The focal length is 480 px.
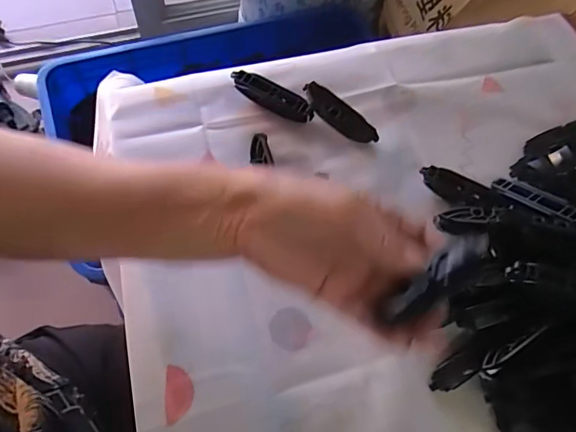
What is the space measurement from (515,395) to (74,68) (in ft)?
2.627

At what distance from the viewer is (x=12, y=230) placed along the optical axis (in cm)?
28.5

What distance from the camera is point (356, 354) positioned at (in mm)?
348

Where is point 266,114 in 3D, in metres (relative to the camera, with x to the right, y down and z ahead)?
(-0.019, -0.092, 0.432)

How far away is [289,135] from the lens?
0.425m

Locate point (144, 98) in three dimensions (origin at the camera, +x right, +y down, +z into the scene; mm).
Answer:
(-130, -106, 431)

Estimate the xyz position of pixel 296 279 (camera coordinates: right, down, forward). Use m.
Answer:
(0.005, 0.039, 0.293)

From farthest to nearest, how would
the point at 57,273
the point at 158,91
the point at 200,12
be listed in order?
the point at 200,12 → the point at 57,273 → the point at 158,91

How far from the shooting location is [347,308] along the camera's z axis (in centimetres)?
29.4

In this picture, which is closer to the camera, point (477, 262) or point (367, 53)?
point (477, 262)

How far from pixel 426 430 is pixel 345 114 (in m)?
0.261

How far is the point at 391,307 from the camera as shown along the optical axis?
0.274 m

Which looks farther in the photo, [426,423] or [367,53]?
[367,53]

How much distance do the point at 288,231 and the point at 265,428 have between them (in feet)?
0.468

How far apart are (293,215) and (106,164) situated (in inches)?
4.63

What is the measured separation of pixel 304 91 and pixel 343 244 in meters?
0.205

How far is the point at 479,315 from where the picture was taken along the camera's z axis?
1.116 feet

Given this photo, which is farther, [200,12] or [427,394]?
[200,12]

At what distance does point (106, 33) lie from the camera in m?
1.194

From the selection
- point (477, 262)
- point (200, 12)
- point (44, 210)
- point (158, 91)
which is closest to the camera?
point (44, 210)

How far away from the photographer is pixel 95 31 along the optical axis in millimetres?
1214

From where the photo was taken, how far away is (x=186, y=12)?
116.3 cm

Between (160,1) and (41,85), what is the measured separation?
51.2 centimetres
